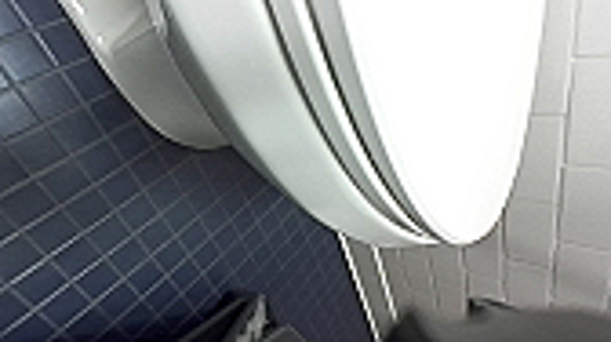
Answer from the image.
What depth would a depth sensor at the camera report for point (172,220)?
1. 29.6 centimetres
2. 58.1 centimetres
2. 58.1 centimetres
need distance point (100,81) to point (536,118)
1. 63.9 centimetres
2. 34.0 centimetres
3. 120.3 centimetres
1. 63.9 centimetres
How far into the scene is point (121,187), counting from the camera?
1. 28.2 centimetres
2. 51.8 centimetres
2. 51.8 centimetres
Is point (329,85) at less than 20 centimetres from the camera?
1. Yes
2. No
1. Yes
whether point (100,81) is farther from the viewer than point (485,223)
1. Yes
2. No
1. Yes
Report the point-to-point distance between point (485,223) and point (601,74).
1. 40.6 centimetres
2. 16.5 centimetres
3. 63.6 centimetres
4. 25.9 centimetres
4. 25.9 centimetres
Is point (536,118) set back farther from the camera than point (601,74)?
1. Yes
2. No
1. Yes
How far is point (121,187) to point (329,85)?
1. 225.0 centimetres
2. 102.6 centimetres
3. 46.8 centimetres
3. 46.8 centimetres
